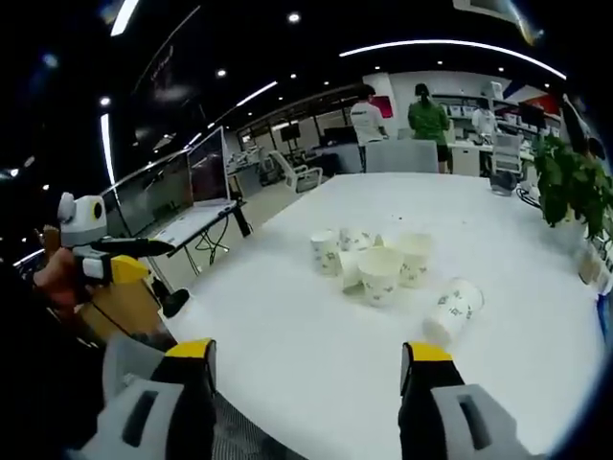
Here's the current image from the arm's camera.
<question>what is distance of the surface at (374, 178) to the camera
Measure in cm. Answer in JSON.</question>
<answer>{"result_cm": 98.5}</answer>
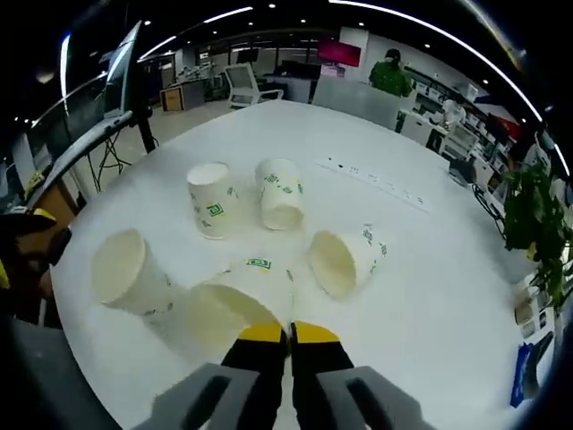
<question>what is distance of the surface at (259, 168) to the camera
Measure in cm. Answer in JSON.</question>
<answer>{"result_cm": 25.0}</answer>
